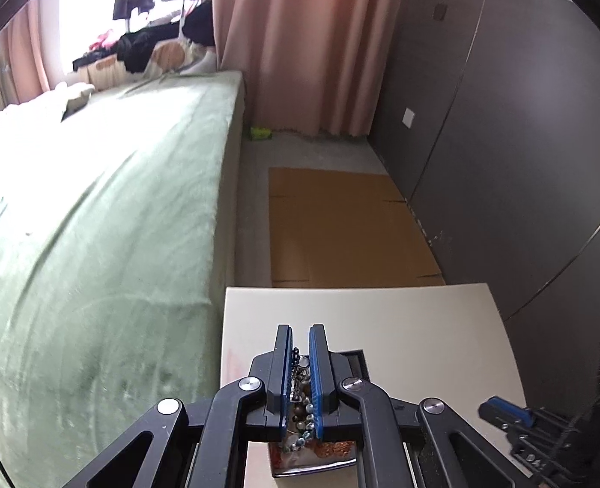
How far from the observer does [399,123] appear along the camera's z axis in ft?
4.074

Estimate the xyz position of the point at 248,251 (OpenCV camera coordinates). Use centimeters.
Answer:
(-18.6, 2.8, 93.9)

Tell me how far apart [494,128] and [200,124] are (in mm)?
927

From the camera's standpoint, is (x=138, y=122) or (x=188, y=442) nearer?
(x=188, y=442)

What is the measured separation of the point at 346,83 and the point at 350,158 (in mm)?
450

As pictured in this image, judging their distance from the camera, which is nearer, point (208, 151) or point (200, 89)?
point (208, 151)

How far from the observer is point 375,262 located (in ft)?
3.191

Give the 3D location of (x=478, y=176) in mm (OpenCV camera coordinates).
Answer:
(622, -248, 750)

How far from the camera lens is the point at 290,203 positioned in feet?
3.748

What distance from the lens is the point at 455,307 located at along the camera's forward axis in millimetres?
354

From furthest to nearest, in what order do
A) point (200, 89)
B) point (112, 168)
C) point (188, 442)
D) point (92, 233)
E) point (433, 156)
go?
point (433, 156), point (200, 89), point (112, 168), point (92, 233), point (188, 442)

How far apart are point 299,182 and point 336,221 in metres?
0.296

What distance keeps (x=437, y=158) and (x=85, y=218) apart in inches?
47.34

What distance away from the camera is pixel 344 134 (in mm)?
1642

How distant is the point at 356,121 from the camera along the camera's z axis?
1.481 metres

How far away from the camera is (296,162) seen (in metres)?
1.374

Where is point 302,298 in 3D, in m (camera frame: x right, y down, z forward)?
(0.003, 0.071, 0.342)

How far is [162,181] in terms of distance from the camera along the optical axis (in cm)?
48.2

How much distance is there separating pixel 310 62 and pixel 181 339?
140.9 cm

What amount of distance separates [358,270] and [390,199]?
0.512 metres

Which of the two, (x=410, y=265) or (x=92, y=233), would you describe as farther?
(x=410, y=265)

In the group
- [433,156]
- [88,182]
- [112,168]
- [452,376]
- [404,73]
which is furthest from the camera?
[404,73]

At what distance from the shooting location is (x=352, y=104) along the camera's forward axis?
1410mm
